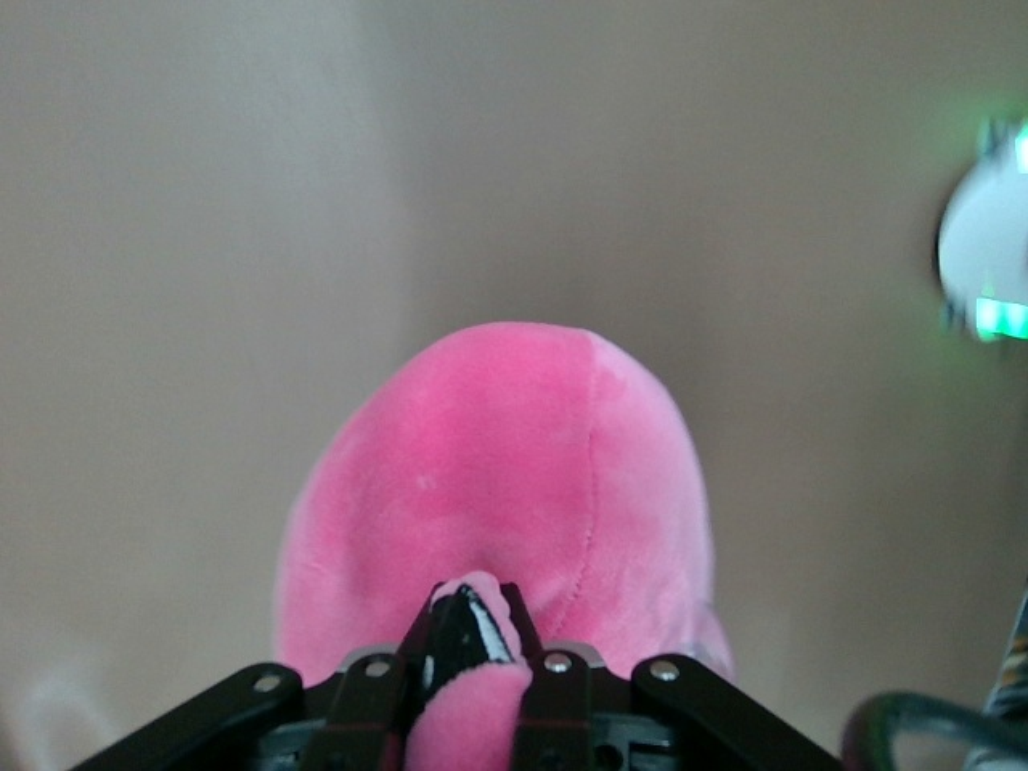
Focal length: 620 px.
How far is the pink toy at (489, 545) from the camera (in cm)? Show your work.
Real size ≈ 13.2 cm
Edge pixels: (277, 633), (696, 461)
Apparent size = √((696 - 277)² + (633 - 461)²) = 453 px
Distance = focal length · real size / apparent size = 620 · 13.2 / 453 = 18.1 cm
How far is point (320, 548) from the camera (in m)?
0.17
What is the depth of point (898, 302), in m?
0.61
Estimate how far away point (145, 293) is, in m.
0.49
